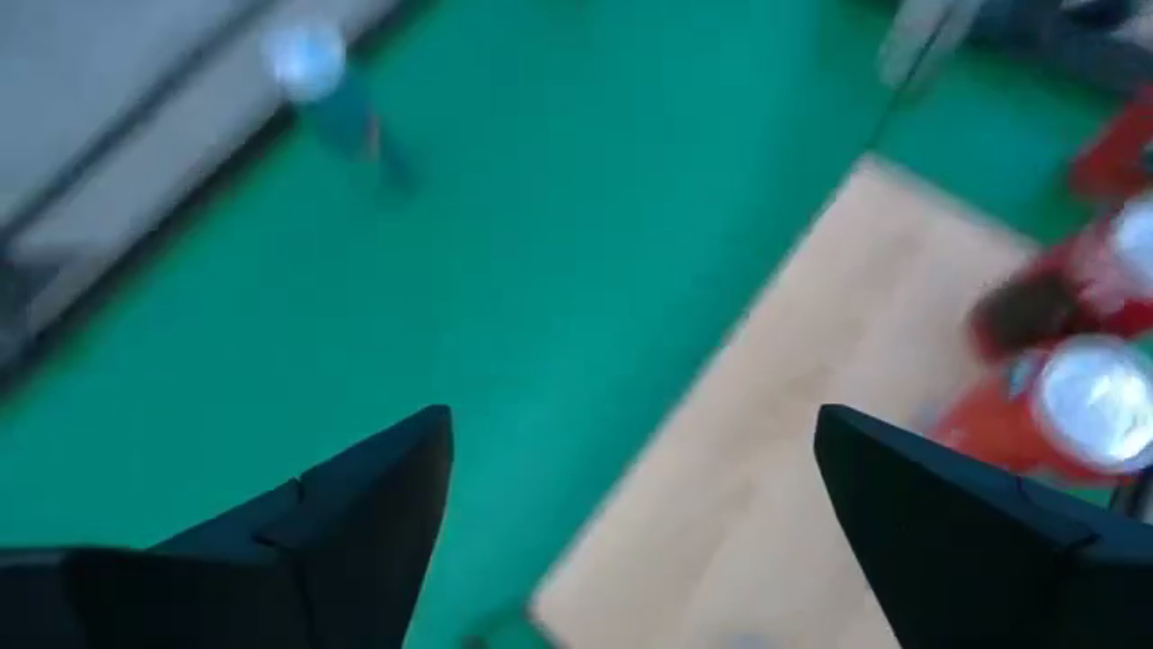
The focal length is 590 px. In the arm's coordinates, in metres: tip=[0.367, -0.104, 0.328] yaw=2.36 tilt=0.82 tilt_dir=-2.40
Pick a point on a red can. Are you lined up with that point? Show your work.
Red can: at (1078, 291)
Going straight down, the gripper lands at: (578, 564)
Error right in the picture ≈ 0.254 m
Error up in the picture ≈ 0.120 m
Picture right, in the arm's axes = (cos(yaw), sin(yaw)) = (cos(2.36), sin(2.36)) = (-0.710, 0.704)
Picture up, in the arm's axes = (-sin(yaw), cos(yaw)) = (-0.704, -0.710)
Move = error right · picture right + error up · picture up = 0.254 · (-0.710, 0.704) + 0.120 · (-0.704, -0.710) = (-0.265, 0.094) m
New position = tip + move = (0.367, -0.104) + (-0.265, 0.094) = (0.102, -0.010) m
Length of the move = √((-0.265)² + 0.094²) = 0.281 m
Lined up (within 0.02 m)? 0.281 ≥ 0.02, so no
